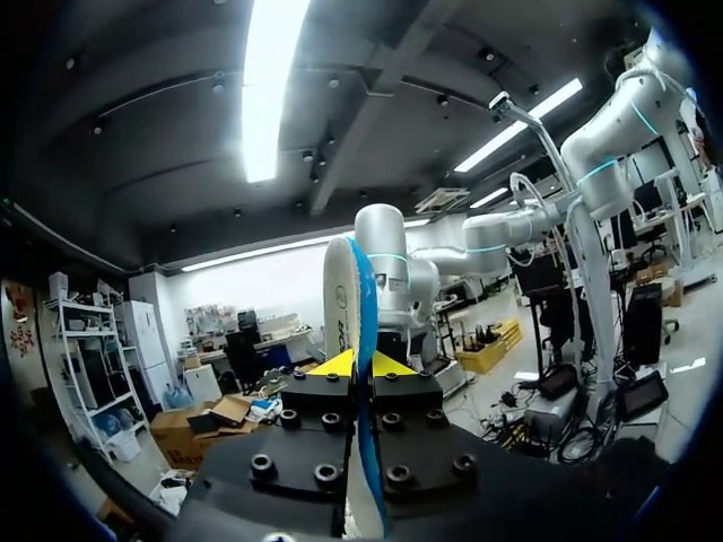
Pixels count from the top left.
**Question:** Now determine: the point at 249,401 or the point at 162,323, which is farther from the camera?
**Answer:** The point at 162,323.

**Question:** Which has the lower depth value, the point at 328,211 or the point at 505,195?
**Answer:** The point at 328,211.

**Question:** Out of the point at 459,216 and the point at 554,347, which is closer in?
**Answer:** The point at 554,347.

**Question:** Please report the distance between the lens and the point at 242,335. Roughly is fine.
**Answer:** 10 ft.

